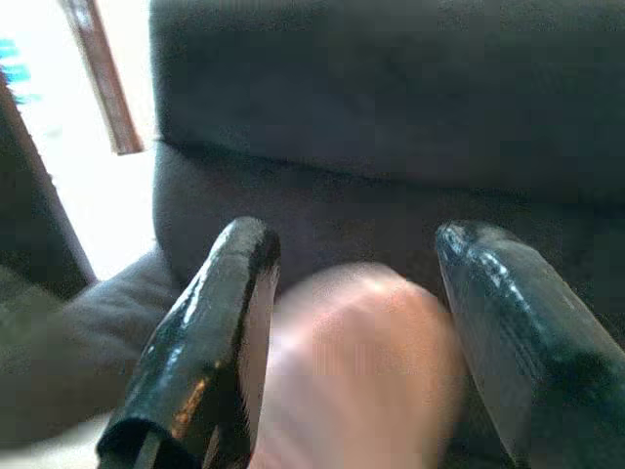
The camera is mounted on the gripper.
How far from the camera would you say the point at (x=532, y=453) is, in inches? 2.4 in.
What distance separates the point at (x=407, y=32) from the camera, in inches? 14.5 in.
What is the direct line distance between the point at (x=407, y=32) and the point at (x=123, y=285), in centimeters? 49.0 cm.
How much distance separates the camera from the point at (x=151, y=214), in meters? 0.573 m.
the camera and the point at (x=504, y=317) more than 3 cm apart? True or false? True.
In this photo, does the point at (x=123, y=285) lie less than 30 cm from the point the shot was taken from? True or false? False.
